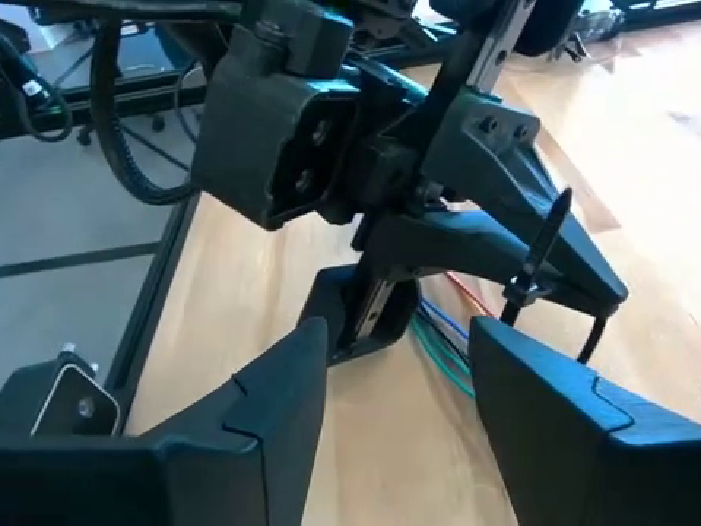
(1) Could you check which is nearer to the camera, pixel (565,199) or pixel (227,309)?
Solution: pixel (565,199)
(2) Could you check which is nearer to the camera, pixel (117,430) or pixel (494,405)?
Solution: pixel (494,405)
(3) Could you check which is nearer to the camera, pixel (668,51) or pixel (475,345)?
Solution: pixel (475,345)
